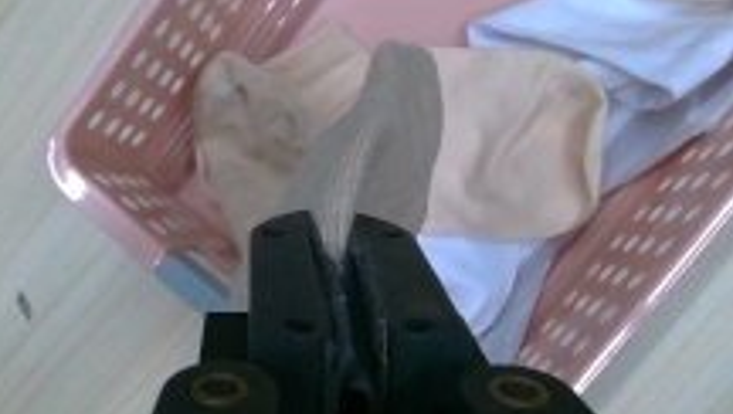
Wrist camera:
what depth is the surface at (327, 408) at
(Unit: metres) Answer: 0.082 m
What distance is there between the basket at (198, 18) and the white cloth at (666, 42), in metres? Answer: 0.190 m
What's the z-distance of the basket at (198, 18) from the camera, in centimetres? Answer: 30.5 cm
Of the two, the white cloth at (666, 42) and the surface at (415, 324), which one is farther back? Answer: The white cloth at (666, 42)
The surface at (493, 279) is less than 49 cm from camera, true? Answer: Yes
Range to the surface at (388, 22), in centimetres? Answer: 34.9 cm
